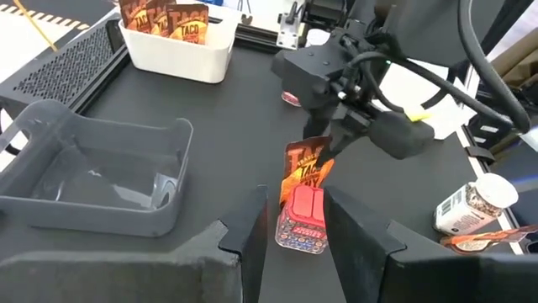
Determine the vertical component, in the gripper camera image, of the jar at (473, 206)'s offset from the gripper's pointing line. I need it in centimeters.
It's 13.1 cm down.

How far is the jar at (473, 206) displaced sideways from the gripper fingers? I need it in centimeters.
Looks like 25.6 cm right.

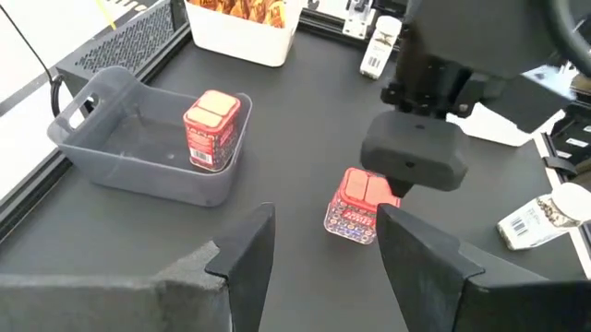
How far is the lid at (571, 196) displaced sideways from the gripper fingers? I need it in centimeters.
Looks like 30.9 cm right.

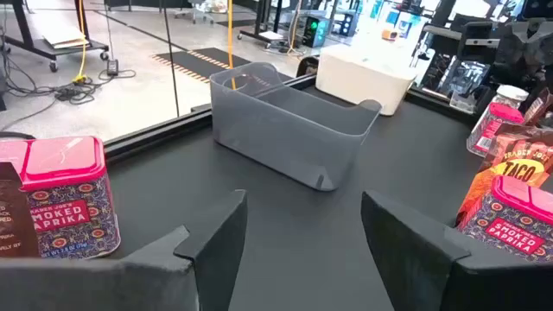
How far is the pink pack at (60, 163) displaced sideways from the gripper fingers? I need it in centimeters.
Looks like 14.4 cm left.

